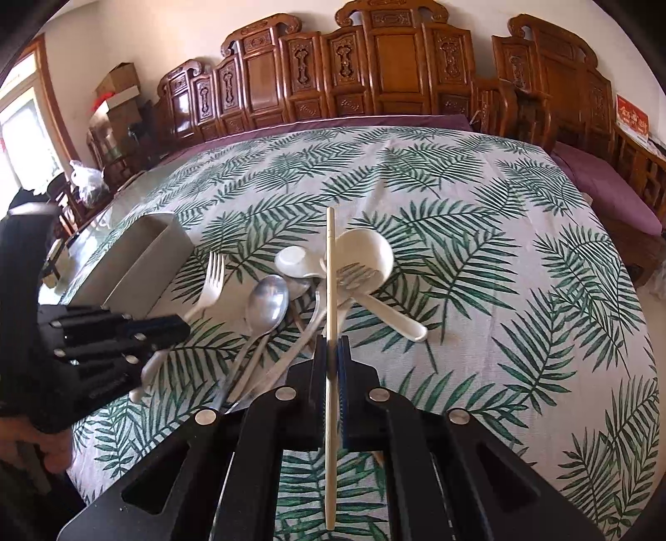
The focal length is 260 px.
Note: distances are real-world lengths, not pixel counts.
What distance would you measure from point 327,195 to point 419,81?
98.2 cm

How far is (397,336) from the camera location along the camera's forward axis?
0.176 metres

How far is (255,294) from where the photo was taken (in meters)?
0.213

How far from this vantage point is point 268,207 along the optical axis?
1.066ft

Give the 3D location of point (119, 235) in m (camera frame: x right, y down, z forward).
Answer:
(-0.469, -0.101, 0.415)

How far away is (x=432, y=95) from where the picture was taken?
83.4 centimetres

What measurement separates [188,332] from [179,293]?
0.095 meters

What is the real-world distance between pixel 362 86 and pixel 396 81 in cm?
16.1

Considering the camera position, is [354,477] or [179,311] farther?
[179,311]

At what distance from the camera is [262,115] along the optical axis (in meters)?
1.147

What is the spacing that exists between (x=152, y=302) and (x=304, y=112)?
120.6 cm

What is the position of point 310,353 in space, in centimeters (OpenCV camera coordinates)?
(-1.5, 5.2, 17.7)

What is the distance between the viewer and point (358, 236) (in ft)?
0.701

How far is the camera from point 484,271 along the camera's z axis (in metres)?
0.198

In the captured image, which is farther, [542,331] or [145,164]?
[145,164]

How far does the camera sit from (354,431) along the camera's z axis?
6.7 centimetres

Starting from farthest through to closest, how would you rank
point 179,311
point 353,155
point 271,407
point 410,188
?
point 353,155
point 410,188
point 179,311
point 271,407
